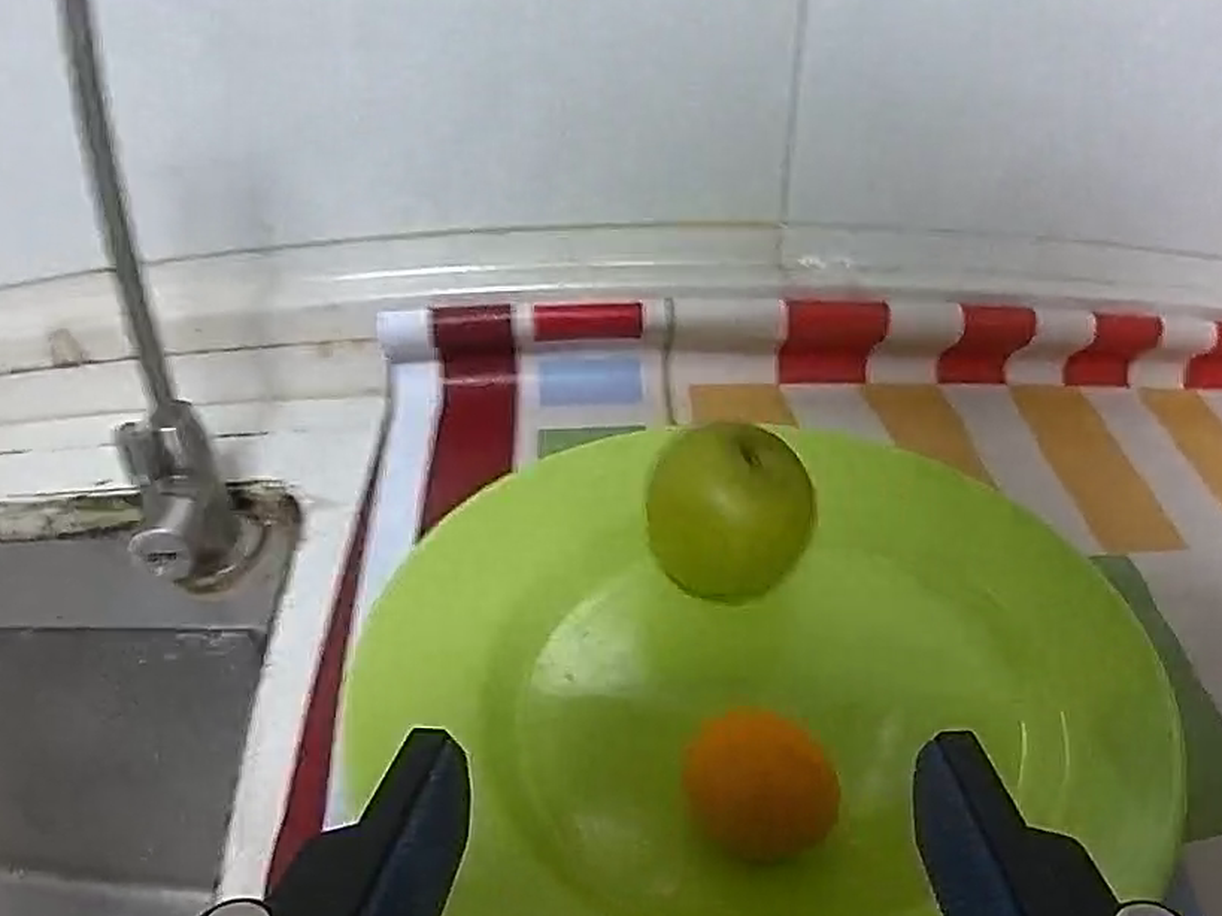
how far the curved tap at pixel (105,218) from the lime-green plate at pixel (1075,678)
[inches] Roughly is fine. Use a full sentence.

The 3D distance between the curved tap at pixel (105,218) and the lime-green plate at pixel (1075,678) comes to 12 inches.

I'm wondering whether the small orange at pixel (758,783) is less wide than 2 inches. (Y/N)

Y.

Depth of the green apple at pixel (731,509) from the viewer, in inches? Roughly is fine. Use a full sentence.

The photo places the green apple at pixel (731,509) at a depth of 10 inches.

